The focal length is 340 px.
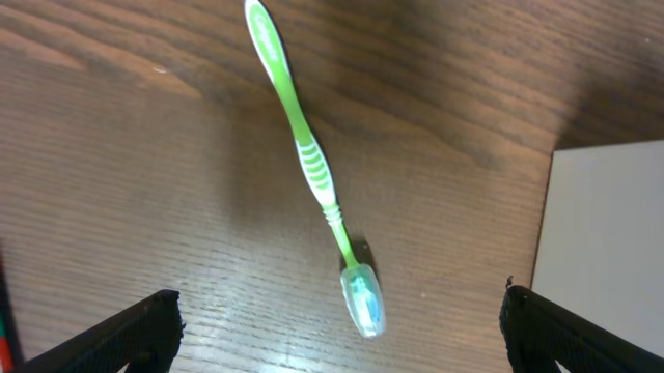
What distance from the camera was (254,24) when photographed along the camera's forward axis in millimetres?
176

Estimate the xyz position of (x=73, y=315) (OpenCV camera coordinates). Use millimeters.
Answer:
(-138, 68, 175)

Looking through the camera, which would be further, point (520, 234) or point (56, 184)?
point (520, 234)

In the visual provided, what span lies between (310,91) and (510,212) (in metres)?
0.141

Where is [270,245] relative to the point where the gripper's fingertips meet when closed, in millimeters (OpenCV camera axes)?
(-35, -2, 93)

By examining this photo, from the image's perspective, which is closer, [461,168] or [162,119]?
[162,119]

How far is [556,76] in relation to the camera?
208mm

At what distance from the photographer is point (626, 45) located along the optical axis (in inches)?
8.40

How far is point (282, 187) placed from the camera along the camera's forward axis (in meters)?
0.188

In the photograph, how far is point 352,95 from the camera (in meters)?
0.192

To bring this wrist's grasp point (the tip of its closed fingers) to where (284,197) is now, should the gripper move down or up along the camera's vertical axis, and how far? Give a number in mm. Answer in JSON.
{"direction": "up", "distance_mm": 28}

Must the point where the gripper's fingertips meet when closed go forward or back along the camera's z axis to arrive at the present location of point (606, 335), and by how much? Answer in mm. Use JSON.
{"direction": "back", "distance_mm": 30}

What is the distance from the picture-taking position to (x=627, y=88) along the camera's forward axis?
21.5 cm

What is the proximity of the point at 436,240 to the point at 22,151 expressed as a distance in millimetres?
228

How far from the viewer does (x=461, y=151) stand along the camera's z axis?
0.660 ft

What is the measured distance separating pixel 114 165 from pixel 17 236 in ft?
0.197

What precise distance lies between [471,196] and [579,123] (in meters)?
0.086

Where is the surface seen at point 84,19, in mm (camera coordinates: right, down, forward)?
(-129, -87, 172)

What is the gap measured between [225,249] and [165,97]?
0.087 m

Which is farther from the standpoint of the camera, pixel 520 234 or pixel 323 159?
pixel 520 234

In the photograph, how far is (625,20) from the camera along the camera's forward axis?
0.213 metres

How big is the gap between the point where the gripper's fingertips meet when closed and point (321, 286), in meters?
0.100

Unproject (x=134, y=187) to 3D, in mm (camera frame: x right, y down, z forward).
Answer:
(-106, 0, 178)

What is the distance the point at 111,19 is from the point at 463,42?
0.195 meters

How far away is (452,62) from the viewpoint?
19.9cm
